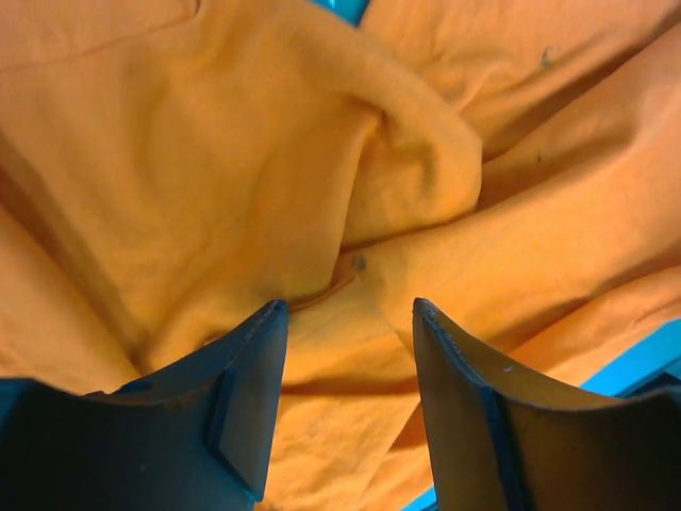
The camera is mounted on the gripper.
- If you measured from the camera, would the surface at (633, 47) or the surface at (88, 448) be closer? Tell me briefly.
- The surface at (88, 448) is closer.
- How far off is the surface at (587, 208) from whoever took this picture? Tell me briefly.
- Roughly 21.2cm from the viewpoint.
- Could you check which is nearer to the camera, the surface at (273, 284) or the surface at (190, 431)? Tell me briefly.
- It's the surface at (190, 431).
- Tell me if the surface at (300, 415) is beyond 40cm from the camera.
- nope
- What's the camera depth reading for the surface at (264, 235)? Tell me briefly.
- Estimated at 15.8cm.
